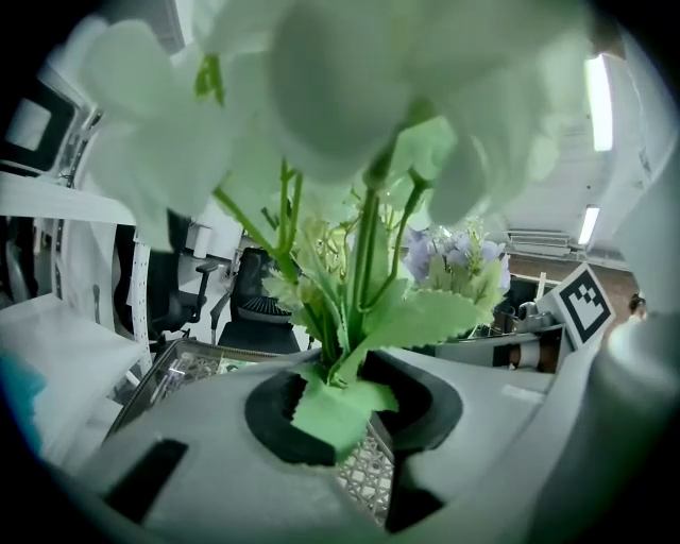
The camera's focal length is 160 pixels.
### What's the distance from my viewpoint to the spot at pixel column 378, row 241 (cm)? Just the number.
9.2

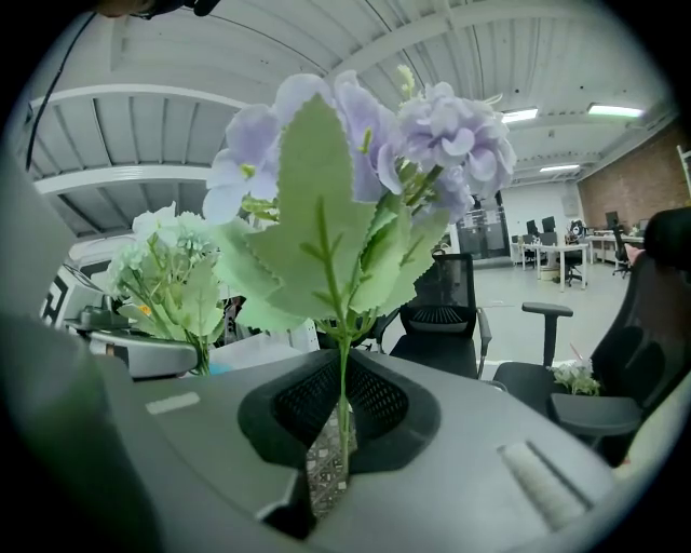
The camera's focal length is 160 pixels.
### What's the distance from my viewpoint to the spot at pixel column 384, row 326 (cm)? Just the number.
88.3

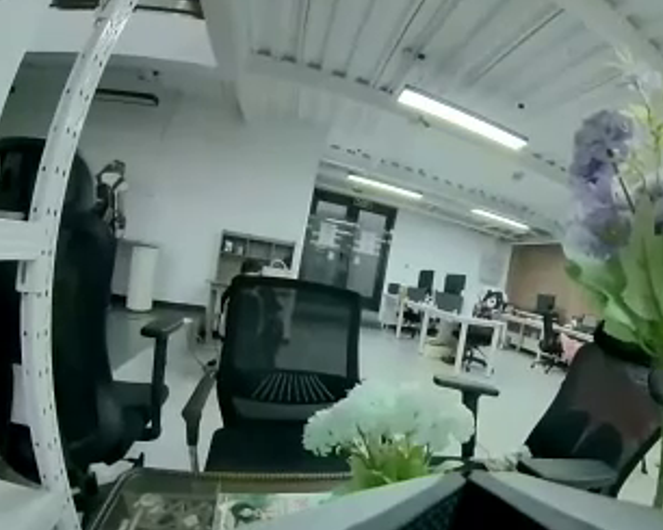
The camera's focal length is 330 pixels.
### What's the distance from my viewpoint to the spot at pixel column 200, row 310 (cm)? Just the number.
378.9

